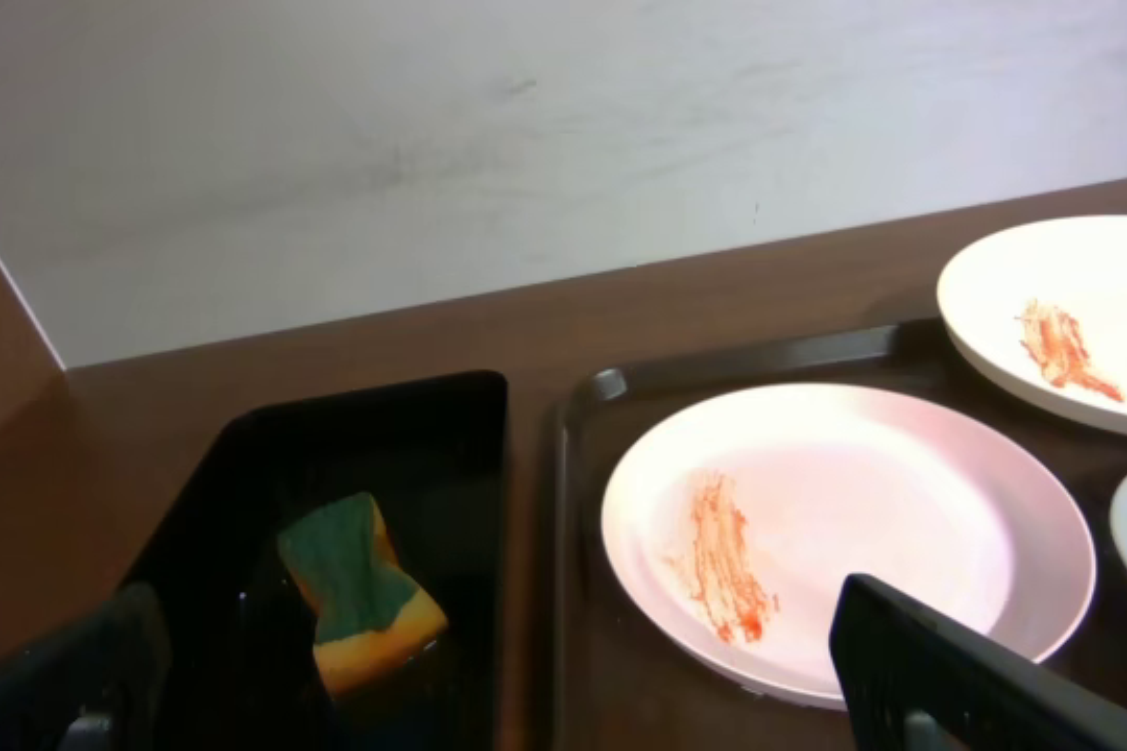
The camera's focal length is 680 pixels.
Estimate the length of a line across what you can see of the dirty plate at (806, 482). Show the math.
Physical span ≈ 18.1 cm
Opposite edges: (626, 588), (1060, 484)
Span in pixels = √((1060 - 626)² + (588 - 484)²) = 446 px
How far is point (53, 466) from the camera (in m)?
0.530
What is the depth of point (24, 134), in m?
0.590
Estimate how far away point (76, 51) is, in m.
0.553
